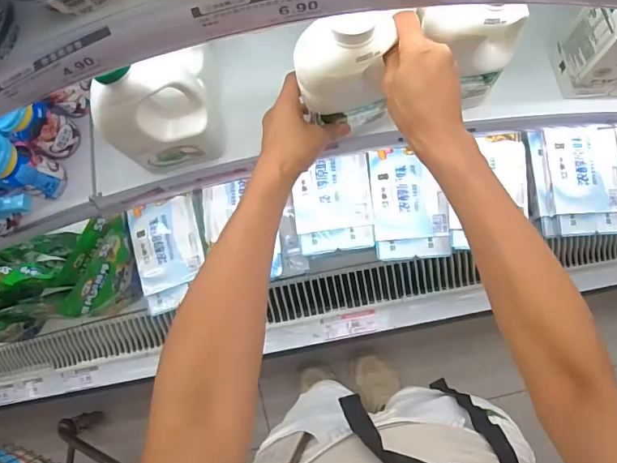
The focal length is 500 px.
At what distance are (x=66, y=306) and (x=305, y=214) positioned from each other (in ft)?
1.453

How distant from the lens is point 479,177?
0.374 m

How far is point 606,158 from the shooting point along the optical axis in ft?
2.219

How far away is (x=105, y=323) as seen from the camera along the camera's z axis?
954 mm

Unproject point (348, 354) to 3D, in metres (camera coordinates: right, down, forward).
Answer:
(0.106, 0.330, 1.318)

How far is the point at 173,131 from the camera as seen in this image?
1.713 ft

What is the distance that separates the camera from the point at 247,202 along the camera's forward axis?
434 millimetres

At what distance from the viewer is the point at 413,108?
39.1 centimetres

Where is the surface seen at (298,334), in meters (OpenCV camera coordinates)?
(-0.020, 0.190, 0.918)

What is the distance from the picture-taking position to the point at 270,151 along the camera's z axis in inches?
18.52

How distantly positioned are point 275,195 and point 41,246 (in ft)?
2.169

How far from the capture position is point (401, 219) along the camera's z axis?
810 millimetres

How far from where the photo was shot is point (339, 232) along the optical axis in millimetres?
818

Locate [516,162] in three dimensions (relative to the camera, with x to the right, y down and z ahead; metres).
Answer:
(0.328, -0.120, 0.752)

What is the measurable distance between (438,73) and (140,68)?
0.870ft
